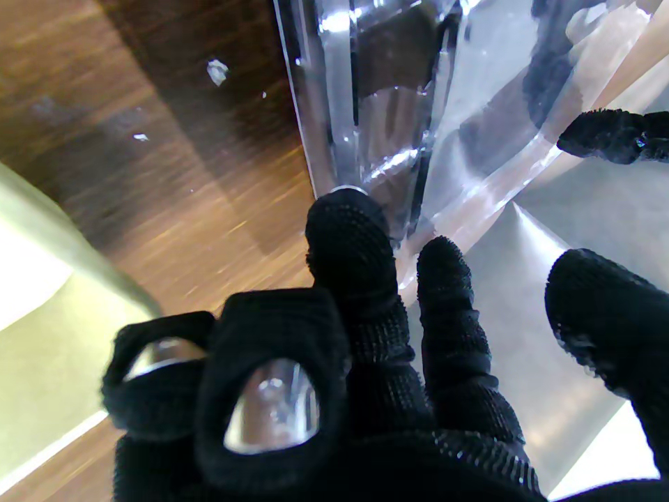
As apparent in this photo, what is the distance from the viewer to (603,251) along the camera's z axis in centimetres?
38.1

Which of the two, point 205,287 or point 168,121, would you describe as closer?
point 168,121

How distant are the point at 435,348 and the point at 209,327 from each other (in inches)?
2.87

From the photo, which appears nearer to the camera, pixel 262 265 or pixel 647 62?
pixel 262 265

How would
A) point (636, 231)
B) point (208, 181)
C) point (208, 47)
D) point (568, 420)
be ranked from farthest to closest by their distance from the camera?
1. point (636, 231)
2. point (568, 420)
3. point (208, 181)
4. point (208, 47)

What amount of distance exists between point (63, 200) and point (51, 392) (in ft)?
0.18

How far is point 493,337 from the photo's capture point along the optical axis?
1.119ft

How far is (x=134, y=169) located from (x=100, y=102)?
22 millimetres

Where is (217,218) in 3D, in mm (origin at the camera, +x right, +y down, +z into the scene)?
(-44, -12, 146)

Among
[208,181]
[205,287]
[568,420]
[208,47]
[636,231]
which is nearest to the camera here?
[208,47]

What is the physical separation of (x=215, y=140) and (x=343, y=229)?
0.07 meters

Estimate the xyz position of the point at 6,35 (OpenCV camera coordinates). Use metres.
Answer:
(-0.061, -0.040, 0.073)

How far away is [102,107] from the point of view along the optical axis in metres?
0.09

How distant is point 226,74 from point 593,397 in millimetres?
370

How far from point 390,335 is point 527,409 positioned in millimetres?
296

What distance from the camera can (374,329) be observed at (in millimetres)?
81

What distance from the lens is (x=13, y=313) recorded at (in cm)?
11.5

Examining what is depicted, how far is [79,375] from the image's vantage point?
4.37 inches

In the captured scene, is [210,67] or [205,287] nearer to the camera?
[210,67]

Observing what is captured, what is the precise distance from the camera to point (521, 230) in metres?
0.40

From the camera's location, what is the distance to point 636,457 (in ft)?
0.98

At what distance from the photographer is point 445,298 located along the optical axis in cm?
12.0

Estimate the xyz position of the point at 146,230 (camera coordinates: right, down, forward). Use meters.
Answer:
(-0.061, -0.007, 0.129)
